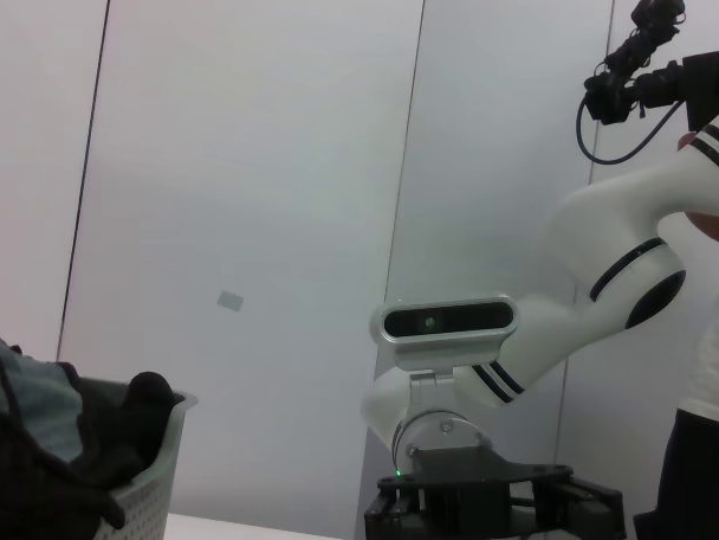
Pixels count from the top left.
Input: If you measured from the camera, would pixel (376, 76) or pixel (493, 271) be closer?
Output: pixel (376, 76)
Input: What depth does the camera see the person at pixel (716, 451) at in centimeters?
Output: 94.0
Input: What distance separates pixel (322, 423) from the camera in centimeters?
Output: 90.5
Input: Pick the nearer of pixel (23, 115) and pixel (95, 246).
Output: pixel (23, 115)
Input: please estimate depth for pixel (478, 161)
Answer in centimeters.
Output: 140.8
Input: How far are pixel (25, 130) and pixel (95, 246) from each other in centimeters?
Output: 16.0
